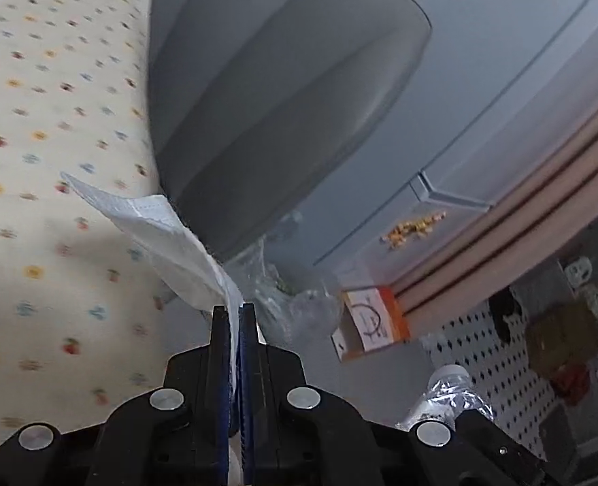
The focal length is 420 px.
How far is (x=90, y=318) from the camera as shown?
0.167 meters

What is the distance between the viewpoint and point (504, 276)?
120.7cm

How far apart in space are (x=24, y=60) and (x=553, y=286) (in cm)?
303.2

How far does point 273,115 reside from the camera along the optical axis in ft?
1.688

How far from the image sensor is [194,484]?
0.066 m

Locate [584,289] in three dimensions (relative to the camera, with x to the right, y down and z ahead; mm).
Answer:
(1935, 343, 2326)

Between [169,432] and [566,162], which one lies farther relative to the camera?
[566,162]

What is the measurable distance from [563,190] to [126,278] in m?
1.231

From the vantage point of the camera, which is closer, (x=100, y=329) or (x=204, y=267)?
(x=204, y=267)

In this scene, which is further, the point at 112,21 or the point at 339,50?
the point at 339,50

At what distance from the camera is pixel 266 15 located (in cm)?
52.8

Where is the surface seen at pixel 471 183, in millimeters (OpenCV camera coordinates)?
(439, -140, 984)

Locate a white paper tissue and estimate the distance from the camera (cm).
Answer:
[160, 239], 13.5 cm

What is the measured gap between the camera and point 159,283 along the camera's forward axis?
0.684 ft

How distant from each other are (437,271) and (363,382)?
0.438 m

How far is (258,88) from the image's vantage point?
0.532 metres

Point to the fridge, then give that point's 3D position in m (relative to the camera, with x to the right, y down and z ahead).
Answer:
(535, 14), at (0.528, -0.460, 0.692)

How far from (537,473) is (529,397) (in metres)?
2.348

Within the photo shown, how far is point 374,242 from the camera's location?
3.486 ft
